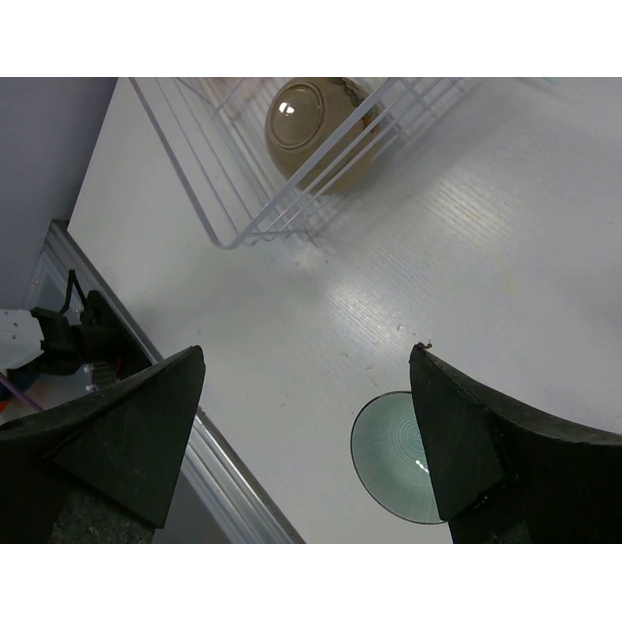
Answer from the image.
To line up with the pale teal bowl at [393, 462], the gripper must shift right.
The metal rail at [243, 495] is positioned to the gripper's left.
